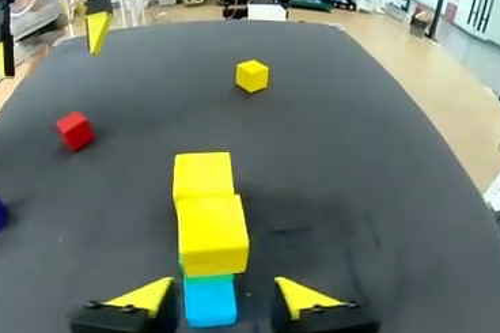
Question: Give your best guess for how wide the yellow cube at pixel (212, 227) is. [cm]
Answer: Approximately 3.0 centimetres.

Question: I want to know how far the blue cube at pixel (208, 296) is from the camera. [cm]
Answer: Approximately 16.1 centimetres.

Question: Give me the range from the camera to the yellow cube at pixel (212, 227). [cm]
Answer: Approximately 12.6 centimetres.

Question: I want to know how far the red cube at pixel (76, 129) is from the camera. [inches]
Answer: Approximately 10.8 inches.

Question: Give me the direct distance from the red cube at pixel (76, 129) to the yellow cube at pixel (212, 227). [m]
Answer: Approximately 0.232 metres.

